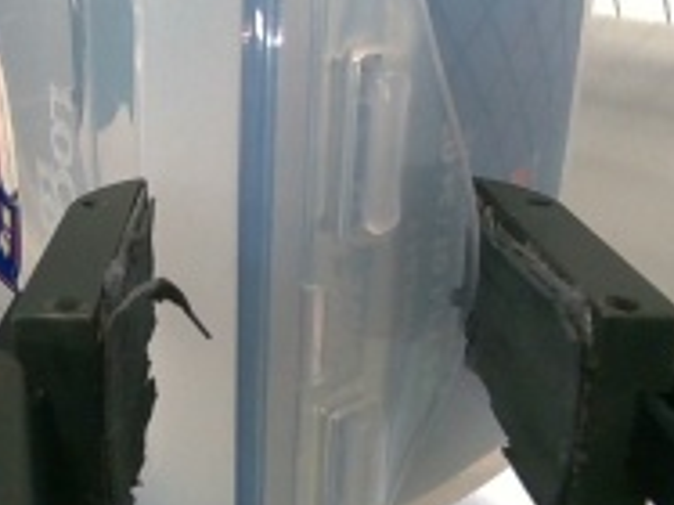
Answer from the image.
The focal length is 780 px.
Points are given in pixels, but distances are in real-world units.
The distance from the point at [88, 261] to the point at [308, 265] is 1 in.
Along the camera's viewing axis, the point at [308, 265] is 3 in out.
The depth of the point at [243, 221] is 3 in.
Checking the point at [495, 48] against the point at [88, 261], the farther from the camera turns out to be the point at [495, 48].
